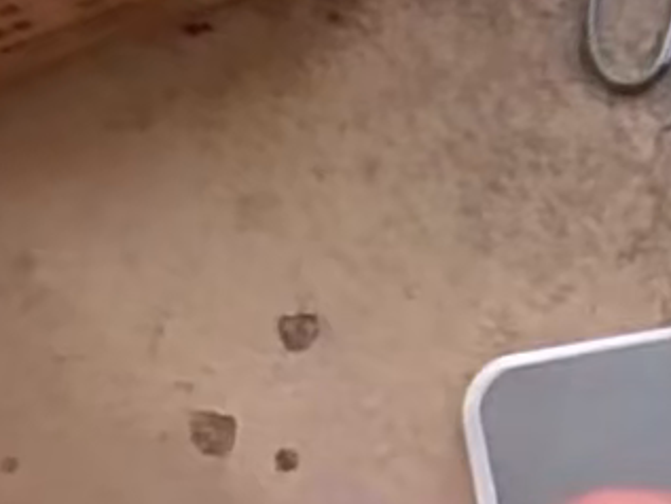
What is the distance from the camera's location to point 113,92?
0.615 metres

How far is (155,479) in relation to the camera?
575 millimetres

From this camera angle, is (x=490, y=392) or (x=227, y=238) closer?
(x=490, y=392)

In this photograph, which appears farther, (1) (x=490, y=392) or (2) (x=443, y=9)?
(2) (x=443, y=9)

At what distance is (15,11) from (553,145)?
231 millimetres

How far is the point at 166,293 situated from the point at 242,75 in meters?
0.102

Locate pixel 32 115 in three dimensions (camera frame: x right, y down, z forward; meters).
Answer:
(-0.132, -0.060, 0.615)

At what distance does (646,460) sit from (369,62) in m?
0.211

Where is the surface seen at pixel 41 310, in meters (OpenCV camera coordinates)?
(-0.124, 0.024, 0.598)

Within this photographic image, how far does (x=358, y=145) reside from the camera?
0.604m

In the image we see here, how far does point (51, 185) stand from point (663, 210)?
26.6 cm

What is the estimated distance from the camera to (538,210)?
59.3 centimetres

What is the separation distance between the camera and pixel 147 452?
0.577 m

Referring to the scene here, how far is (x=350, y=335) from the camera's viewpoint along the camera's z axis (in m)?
0.585

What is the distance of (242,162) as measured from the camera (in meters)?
0.605

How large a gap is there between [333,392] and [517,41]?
17.7 centimetres

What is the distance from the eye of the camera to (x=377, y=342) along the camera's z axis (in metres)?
0.583

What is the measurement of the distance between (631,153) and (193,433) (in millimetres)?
223

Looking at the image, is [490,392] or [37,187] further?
[37,187]

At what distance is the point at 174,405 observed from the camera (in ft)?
1.912

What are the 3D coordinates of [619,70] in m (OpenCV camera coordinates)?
(0.126, -0.080, 0.603)
